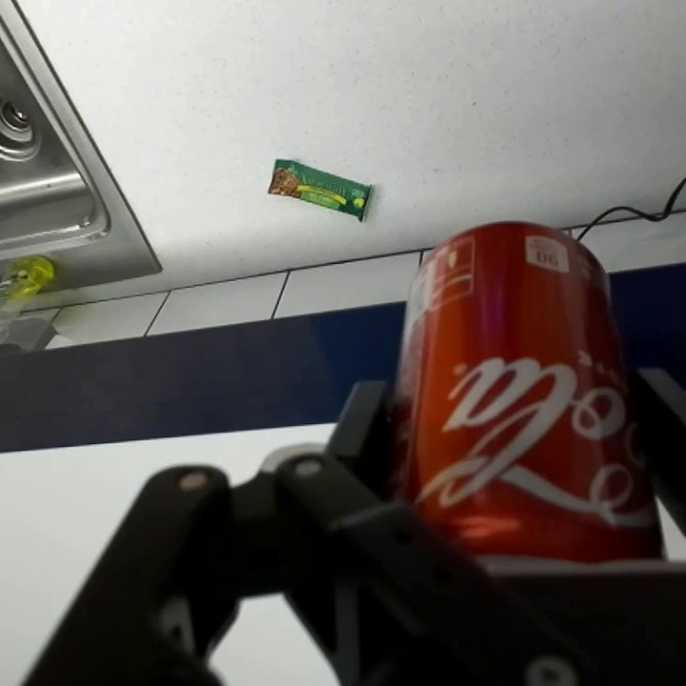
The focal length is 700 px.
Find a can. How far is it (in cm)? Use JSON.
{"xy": [524, 381], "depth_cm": 13.9}
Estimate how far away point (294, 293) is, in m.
0.982
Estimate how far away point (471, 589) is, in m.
0.082
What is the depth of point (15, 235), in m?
1.081
